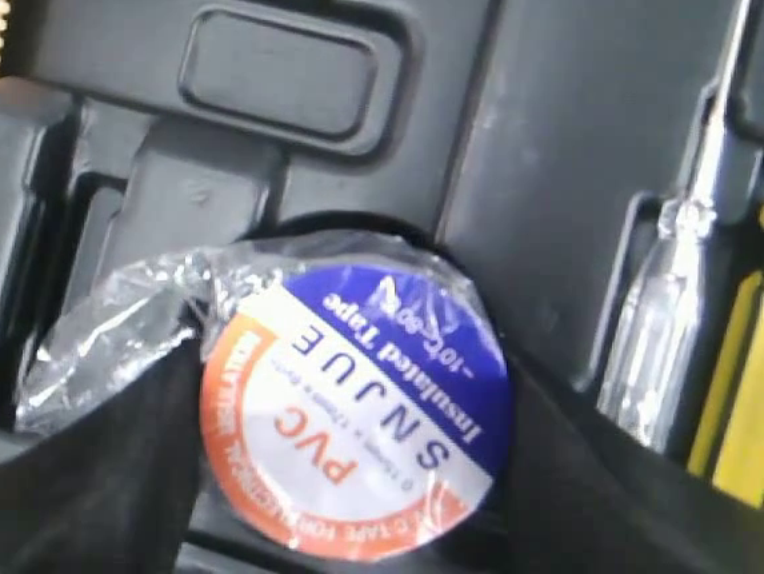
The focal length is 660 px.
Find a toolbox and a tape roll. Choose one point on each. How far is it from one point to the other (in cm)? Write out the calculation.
Toolbox: at (286, 60), depth ≈ 12.5 cm
Tape roll: at (358, 421), depth ≈ 9.1 cm
Gap across the image ≈ 6.0 cm
Depth gap = 12.5 - 9.1 = 3.4 cm
Straight-line distance = √(gap across the image² + depth gap²) = √(6.0² + 3.4²) = 6.9 cm
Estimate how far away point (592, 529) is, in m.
0.063
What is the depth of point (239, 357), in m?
0.093
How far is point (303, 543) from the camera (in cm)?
9.3
